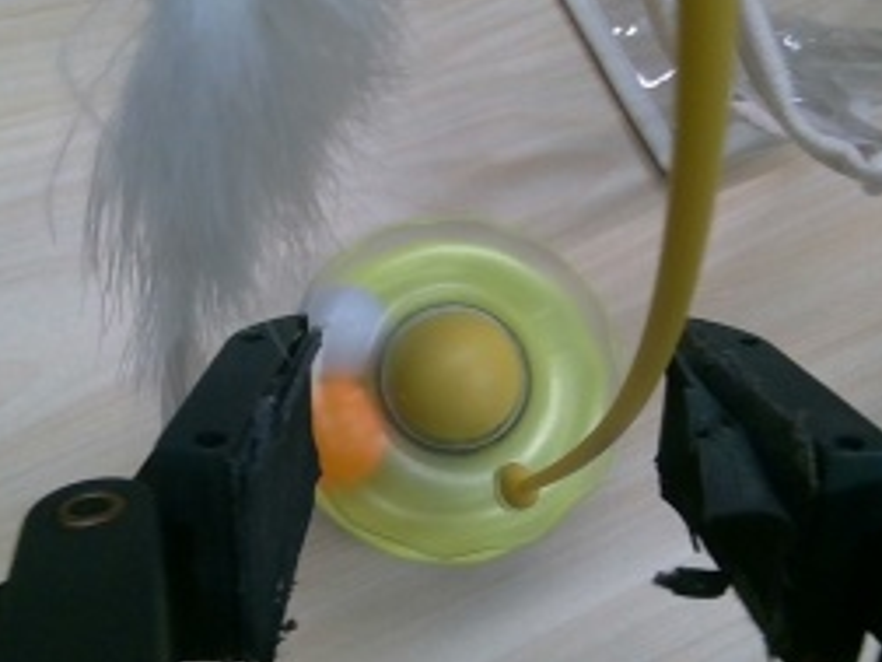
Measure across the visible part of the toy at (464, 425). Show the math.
Real size ≈ 8.8 cm
Opposite edges: (450, 221), (475, 563)
Apparent size = √((475 - 450)² + (563 - 221)²) = 343 px
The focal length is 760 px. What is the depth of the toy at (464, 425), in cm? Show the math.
Depth = focal length · real size / apparent size = 760 · 8.8 / 343 = 19.5 cm
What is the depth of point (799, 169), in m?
0.283
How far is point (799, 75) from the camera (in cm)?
29.0
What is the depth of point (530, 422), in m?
0.186
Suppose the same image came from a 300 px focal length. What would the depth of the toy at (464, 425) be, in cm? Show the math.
Depth = focal length · real size / apparent size = 300 · 8.8 / 343 = 7.7 cm
